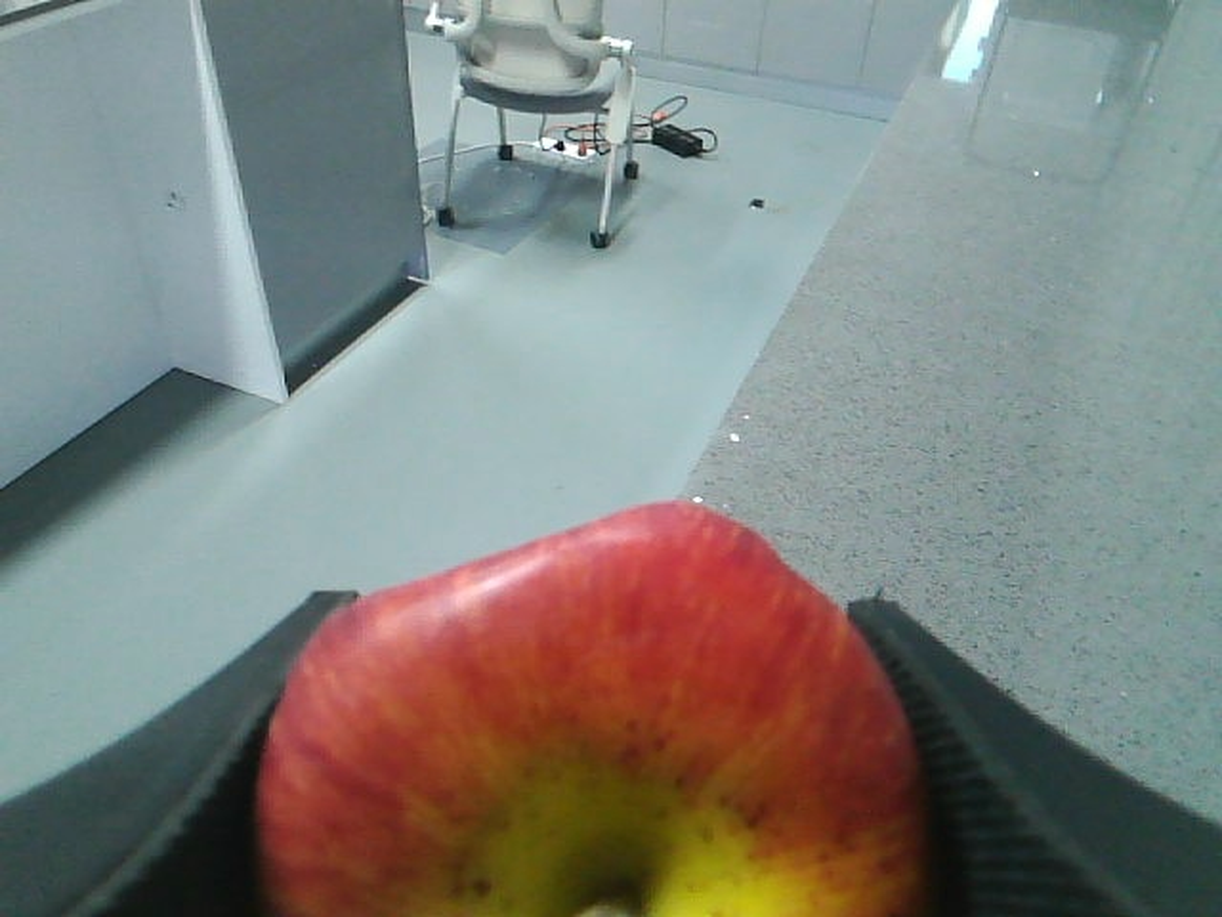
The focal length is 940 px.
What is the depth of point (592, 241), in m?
2.79
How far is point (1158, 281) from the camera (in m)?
1.03
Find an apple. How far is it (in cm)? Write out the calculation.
Location: (617, 715)
Edge pixels: (277, 709), (900, 709)
Size in the image = 900 - 277 = 623 px
Actual size: about 6.0 cm
Depth = focal length * actual size / size in the image = 940 * 6.0 / 623 = 9.1 cm
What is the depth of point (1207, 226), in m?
1.15
